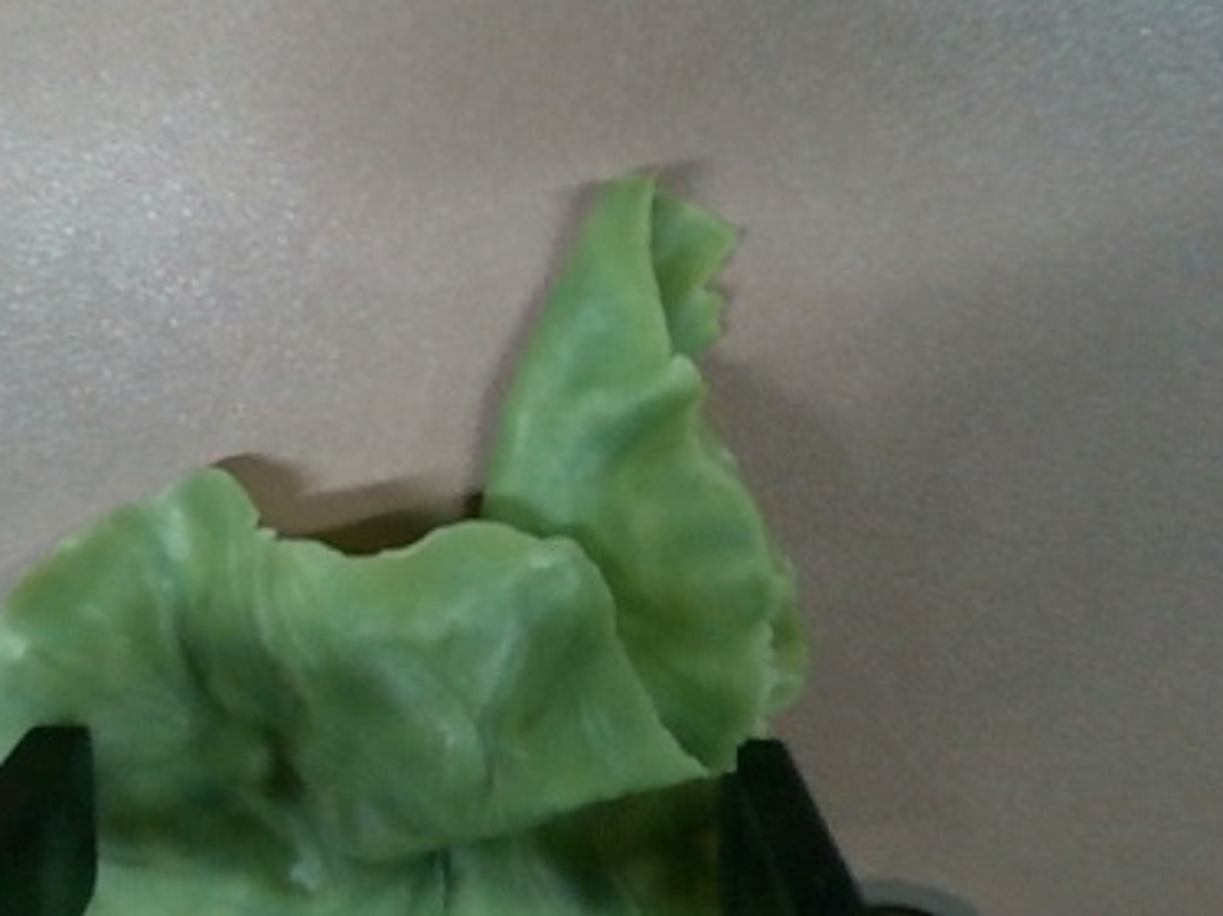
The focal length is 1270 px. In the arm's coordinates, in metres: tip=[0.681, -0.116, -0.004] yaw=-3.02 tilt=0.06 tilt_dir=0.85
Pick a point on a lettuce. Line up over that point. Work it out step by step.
Lettuce: pixel (383, 751)
Spot straight below the gripper: (407, 814)
Error right in the picture: about 0.000 m
Error up in the picture: about 0.018 m
Picture right, in the arm's axes = (cos(yaw), sin(yaw)) = (cos(-3.02), sin(-3.02)) = (-0.993, -0.121)
Picture up, in the arm's axes = (-sin(yaw), cos(yaw)) = (0.121, -0.993)
Move = error right * picture right + error up * picture up = 0.000 * (-0.993, -0.121) + 0.018 * (0.121, -0.993) = (0.002, -0.018) m
Target = tip + move = (0.681, -0.116) + (0.002, -0.018) = (0.683, -0.134) m
Distance to move = sqrt(0.002^2 + (-0.018)^2) = 0.018 m
Lined up already (within 0.02 m)? 0.018 < 0.02, so yes
